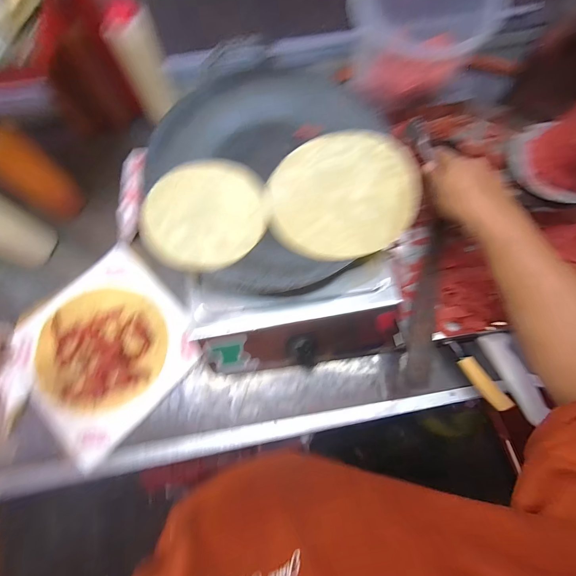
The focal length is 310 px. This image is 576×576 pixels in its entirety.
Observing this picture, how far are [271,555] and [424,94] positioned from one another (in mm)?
692

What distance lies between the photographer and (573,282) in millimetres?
319

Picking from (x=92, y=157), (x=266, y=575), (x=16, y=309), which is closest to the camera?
(x=266, y=575)

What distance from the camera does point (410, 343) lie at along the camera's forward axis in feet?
1.380

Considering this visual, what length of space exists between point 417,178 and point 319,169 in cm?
12.7

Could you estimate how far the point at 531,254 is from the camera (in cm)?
33.3

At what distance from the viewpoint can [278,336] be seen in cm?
42.8

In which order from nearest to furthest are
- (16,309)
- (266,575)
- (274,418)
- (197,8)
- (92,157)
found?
(266,575) → (274,418) → (16,309) → (92,157) → (197,8)

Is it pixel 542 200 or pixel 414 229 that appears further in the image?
pixel 414 229

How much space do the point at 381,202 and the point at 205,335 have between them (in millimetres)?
281

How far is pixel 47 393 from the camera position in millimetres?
498

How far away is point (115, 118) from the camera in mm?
629

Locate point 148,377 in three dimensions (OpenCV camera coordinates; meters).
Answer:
(-0.223, 0.145, 0.498)

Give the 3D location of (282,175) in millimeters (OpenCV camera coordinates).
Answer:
(-6, -153, 428)

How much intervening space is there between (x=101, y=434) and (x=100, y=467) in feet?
0.147

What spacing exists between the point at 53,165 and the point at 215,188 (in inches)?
13.57

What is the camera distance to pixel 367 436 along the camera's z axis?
134.4cm

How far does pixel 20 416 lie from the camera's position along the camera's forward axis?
1.587 ft

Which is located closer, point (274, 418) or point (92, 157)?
point (274, 418)

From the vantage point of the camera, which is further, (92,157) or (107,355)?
(92,157)

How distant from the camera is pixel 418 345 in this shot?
41.7cm

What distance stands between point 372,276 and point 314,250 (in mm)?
101

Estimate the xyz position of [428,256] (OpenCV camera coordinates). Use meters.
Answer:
(0.226, -0.050, 0.494)
